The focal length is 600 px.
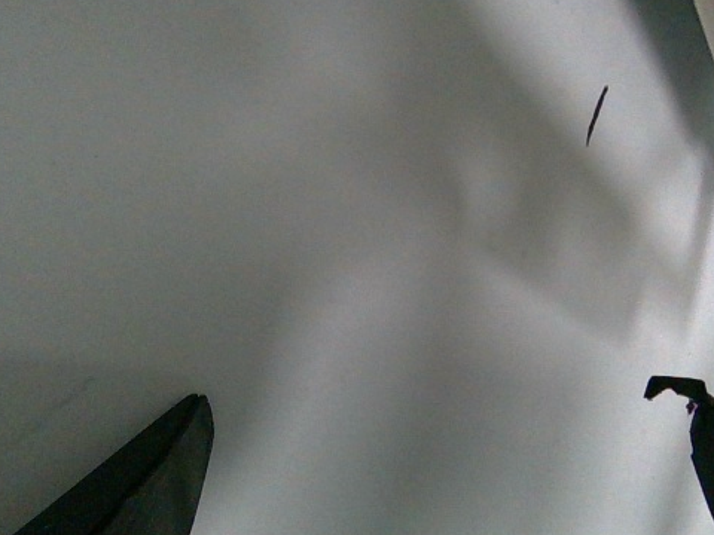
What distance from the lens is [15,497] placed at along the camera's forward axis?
0.274ft

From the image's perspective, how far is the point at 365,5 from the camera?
0.11 m

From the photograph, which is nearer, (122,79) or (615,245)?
(122,79)

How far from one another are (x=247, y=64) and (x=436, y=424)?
0.10 meters

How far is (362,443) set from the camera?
0.13m

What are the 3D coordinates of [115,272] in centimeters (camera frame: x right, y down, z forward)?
(-3.5, 0.1, 8.9)

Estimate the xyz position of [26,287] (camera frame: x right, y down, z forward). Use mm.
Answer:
(-44, 3, 81)

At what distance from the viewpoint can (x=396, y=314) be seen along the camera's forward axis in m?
0.13

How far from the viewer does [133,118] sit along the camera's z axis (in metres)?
0.09

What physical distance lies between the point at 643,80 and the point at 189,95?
17.9 cm

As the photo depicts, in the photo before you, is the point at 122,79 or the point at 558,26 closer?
the point at 122,79

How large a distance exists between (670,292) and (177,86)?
259 millimetres

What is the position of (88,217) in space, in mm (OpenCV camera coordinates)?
(-38, -7, 85)

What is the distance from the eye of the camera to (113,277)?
0.09m

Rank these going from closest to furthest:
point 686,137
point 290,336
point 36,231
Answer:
point 36,231 → point 290,336 → point 686,137

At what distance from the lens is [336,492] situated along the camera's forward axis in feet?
0.42

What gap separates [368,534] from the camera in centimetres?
13.7

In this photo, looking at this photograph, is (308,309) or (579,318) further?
(579,318)

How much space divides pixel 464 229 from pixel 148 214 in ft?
0.27

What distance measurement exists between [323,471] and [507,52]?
0.357 ft

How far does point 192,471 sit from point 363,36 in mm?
83

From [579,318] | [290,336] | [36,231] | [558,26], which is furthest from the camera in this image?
[579,318]

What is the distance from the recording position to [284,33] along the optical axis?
0.332 ft
